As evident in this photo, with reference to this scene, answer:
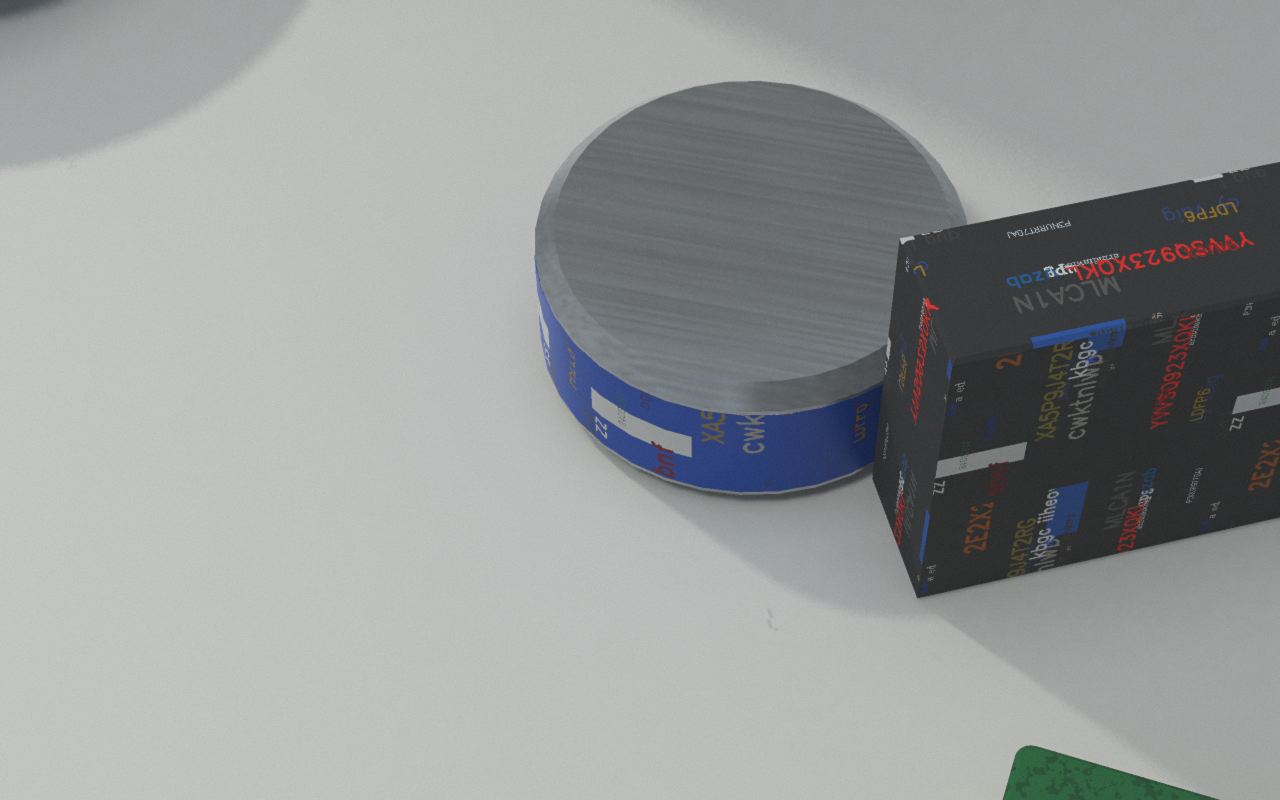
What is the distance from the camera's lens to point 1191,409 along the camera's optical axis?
1.370 feet

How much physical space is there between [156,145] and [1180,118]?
22.6 centimetres

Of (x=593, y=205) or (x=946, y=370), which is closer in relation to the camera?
(x=946, y=370)

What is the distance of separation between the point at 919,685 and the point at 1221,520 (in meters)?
0.068

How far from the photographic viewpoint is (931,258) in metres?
0.401

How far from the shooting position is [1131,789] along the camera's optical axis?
0.396 m

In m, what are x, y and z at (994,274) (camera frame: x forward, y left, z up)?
(0.399, -0.060, 0.021)

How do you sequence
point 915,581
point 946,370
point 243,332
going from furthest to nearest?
1. point 243,332
2. point 915,581
3. point 946,370

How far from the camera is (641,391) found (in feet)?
1.445

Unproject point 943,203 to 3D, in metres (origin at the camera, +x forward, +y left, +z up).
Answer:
(0.460, -0.059, 0.038)

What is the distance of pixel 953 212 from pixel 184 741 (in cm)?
17.7

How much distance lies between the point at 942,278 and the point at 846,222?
2.43 inches

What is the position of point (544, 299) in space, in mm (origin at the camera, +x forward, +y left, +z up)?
(455, 18, 19)

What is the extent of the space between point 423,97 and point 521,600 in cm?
13.5

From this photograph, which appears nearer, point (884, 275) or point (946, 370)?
point (946, 370)

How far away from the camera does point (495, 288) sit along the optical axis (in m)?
0.494

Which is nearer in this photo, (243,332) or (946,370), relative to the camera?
(946,370)

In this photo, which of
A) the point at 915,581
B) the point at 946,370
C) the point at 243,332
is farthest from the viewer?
the point at 243,332

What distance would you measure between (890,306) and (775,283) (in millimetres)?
22

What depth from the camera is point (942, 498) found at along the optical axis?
42.1 centimetres

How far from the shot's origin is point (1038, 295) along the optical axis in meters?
0.396

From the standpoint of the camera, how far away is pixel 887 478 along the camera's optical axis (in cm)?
45.0

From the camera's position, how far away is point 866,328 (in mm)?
442
